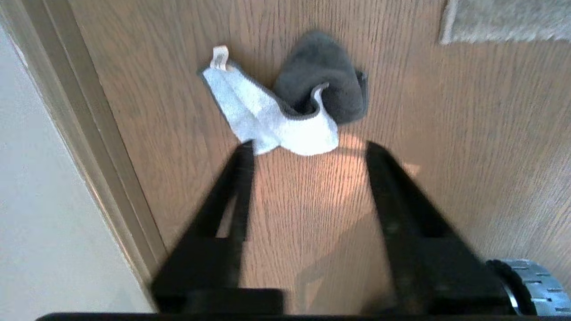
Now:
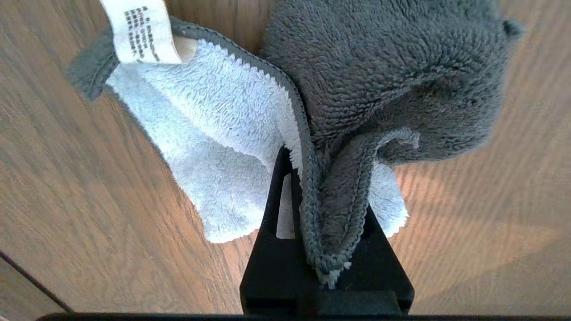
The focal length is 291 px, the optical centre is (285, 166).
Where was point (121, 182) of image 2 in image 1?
[218, 140]
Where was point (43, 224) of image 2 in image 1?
[173, 165]
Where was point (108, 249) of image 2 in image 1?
[199, 182]
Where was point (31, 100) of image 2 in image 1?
[195, 102]
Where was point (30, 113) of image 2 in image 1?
[192, 108]
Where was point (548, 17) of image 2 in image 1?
[378, 76]
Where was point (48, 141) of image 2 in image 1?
[194, 120]
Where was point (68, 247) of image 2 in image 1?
[180, 180]
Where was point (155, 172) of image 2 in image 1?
[234, 135]
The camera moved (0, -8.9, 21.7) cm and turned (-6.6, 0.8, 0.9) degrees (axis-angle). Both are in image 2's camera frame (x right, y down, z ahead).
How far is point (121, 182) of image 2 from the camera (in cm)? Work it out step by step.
In image 1: (218, 140)
Lens distortion: small
With the camera's turn undone = (218, 140) rotated by (6.6, -0.8, -0.9) degrees = (212, 107)
Shift in x = 212 - 121 = 91 px
Pixels from centre = 212 - 285 = -73 px
Depth = (focal length * move right - pixels from centre * move ahead) / shift = (291 * 0 - (-73) * 21.7) / 91 = (0 - (-1584.1)) / 91 = 1584.1 / 91 = 17.4 cm
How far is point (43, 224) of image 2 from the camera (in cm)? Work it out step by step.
In image 1: (173, 165)
Lens distortion: small
With the camera's turn undone = (173, 165) rotated by (6.6, -0.8, -0.9) degrees = (167, 133)
Shift in x = 167 - 43 = 124 px
Pixels from centre = 167 - 285 = -118 px
Depth = (focal length * move right - pixels from centre * move ahead) / shift = (291 * 0 - (-118) * 21.7) / 124 = (0 - (-2560.6)) / 124 = 2560.6 / 124 = 20.6 cm
